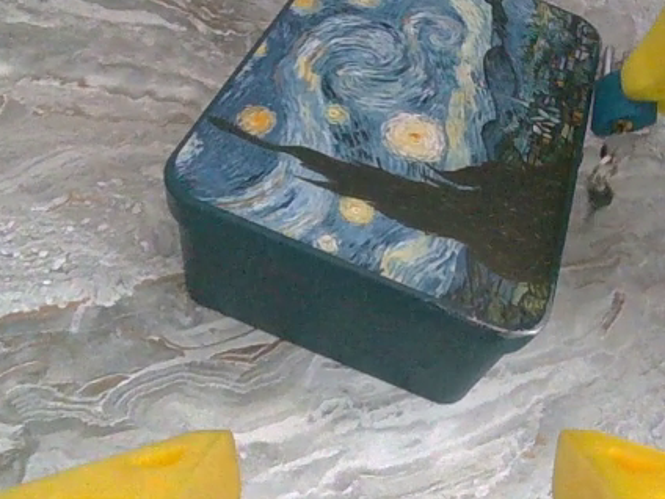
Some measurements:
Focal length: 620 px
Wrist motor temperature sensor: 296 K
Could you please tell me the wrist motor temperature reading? It is 296 K.
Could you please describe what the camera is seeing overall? A dark teal box with rounded corners sits on a grey, marble-patterned surface, its lid decorated with a swirling night-sky painting. Two yellow gripper fingers show at the bottom edge, and a yellow and teal object is partly visible at the upper right.
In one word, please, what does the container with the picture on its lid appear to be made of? Metal
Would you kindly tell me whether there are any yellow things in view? Yes, there are.
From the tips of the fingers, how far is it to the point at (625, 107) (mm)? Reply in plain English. Straight-line range from the fingertips to the point at (625, 107): 181 mm.
